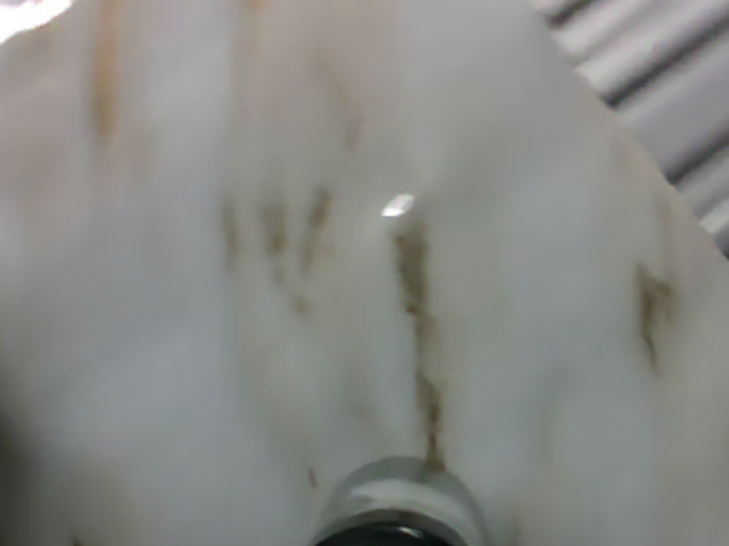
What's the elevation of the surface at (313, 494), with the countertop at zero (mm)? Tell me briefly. Measured up from the countertop, the surface at (313, 494) is at 0 mm.
